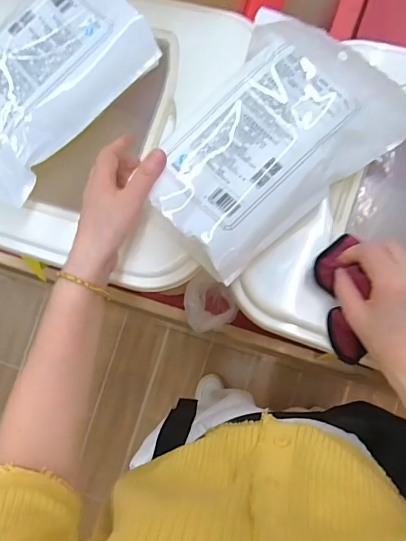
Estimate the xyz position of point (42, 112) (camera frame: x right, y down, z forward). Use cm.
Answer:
(-16.3, -15.8, 45.6)

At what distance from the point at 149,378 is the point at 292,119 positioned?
1115 millimetres

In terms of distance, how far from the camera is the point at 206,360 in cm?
141.1

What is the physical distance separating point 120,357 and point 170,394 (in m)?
0.220

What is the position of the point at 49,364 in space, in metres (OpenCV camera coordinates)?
(-0.134, 0.082, 0.365)

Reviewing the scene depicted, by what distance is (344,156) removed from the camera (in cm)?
46.0

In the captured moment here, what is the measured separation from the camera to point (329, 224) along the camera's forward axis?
0.477 metres

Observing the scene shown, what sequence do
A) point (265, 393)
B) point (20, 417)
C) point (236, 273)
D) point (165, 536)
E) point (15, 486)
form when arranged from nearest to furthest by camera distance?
point (165, 536)
point (15, 486)
point (20, 417)
point (236, 273)
point (265, 393)

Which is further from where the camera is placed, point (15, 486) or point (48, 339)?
point (48, 339)

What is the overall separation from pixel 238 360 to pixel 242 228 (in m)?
1.038

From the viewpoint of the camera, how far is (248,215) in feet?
1.367

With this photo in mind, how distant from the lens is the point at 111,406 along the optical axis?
1402 millimetres

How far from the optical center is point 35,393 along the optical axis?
0.357 metres

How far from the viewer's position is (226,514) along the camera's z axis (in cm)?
25.0

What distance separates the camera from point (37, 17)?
18.65 inches

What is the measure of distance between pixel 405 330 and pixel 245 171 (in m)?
0.200

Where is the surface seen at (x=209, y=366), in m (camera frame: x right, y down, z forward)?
(0.021, 0.321, 1.407)

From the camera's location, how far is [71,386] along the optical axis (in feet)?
1.230

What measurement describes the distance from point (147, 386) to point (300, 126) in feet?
3.689

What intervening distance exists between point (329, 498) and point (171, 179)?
31.6cm

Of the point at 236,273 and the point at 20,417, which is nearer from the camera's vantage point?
the point at 20,417

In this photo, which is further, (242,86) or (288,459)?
(242,86)

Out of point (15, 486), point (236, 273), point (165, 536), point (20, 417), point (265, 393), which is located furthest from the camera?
point (265, 393)
